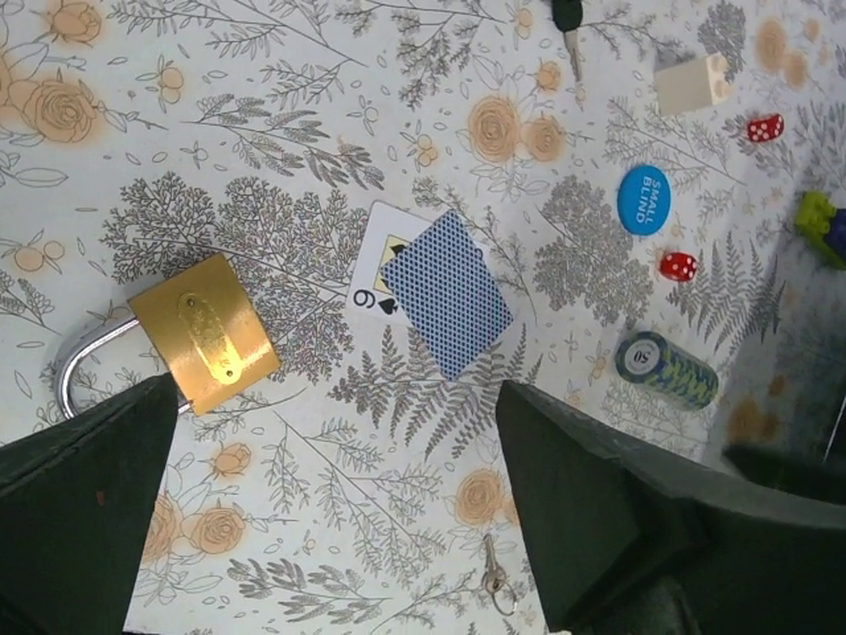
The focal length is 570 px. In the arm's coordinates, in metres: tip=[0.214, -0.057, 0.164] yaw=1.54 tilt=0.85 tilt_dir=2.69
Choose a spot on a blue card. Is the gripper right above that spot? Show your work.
Blue card: at (439, 278)
Where the gripper would land: (218, 331)
Offset right in the picture ≈ 0.136 m
Offset up in the picture ≈ 0.024 m
Picture right, in the arm's axes = (cos(yaw), sin(yaw)) = (cos(1.54), sin(1.54)) = (0.031, 1.000)
Picture up, in the arm's axes = (-sin(yaw), cos(yaw)) = (-1.000, 0.031)
Move = offset right × picture right + offset up × picture up = 0.136 × (0.031, 1.000) + 0.024 × (-1.000, 0.031) = (-0.020, 0.137) m
Goal = tip + move = (0.214, -0.057) + (-0.020, 0.137) = (0.194, 0.080) m
Distance to move = √((-0.020)² + 0.137²) = 0.138 m
Lined up (within 0.02 m)? 0.138 ≥ 0.02, so no
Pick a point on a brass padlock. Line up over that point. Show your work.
Brass padlock: at (193, 314)
Where the gripper would land: (218, 331)
Offset right in the picture ≈ -0.012 m
Offset up in the picture ≈ 0.010 m
Picture right, in the arm's axes = (cos(yaw), sin(yaw)) = (cos(1.54), sin(1.54)) = (0.031, 1.000)
Picture up, in the arm's axes = (-sin(yaw), cos(yaw)) = (-1.000, 0.031)
Move = offset right × picture right + offset up × picture up = -0.012 × (0.031, 1.000) + 0.010 × (-1.000, 0.031) = (-0.010, -0.012) m
Goal = tip + move = (0.214, -0.057) + (-0.010, -0.012) = (0.204, -0.069) m
Distance to move = √((-0.010)² + (-0.012)²) = 0.016 m
Lined up before the move (within 0.02 m)? 0.016 < 0.02, so yes
